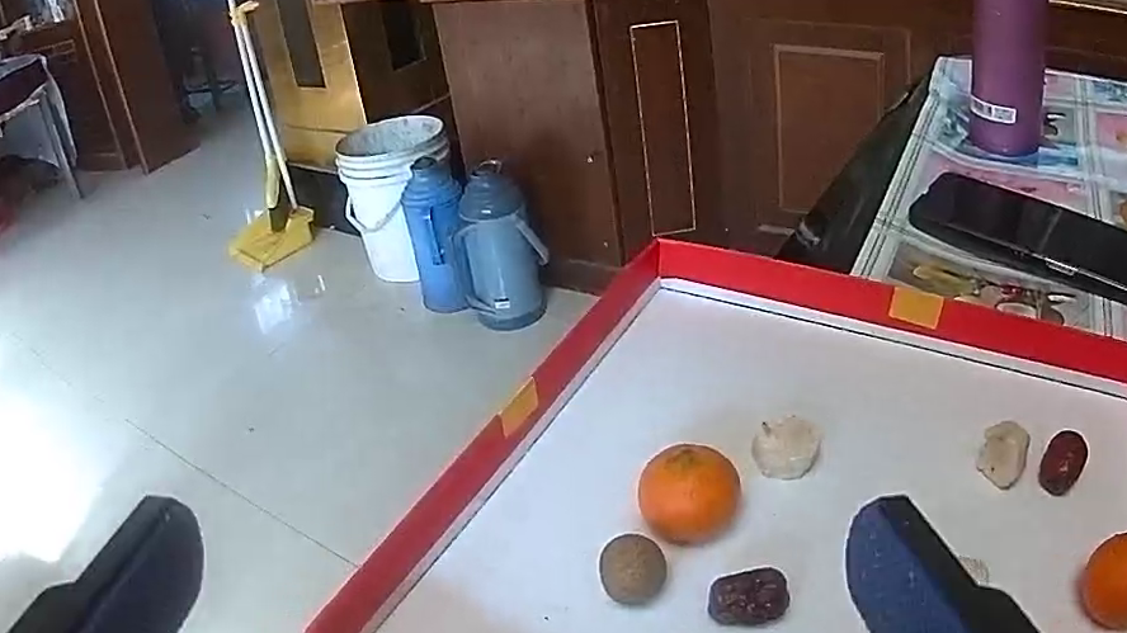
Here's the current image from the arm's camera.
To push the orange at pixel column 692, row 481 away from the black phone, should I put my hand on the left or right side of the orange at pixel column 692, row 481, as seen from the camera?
Right.
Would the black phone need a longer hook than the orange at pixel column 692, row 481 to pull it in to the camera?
Yes.
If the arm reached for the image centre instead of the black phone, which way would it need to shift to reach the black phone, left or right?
Right.
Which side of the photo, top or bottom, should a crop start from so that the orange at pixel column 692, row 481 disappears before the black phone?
Bottom.
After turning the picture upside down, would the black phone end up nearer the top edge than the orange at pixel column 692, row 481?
No.
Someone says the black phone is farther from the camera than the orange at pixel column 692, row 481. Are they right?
Yes.
